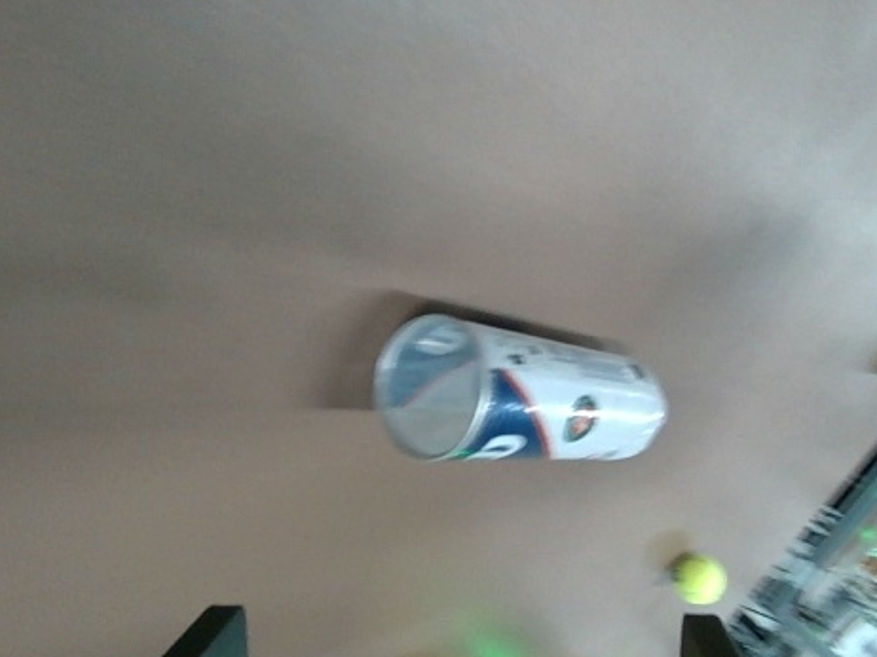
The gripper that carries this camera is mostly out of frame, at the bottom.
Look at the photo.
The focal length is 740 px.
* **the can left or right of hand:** left
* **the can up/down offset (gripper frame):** up by 36 mm
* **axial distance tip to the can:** 209 mm
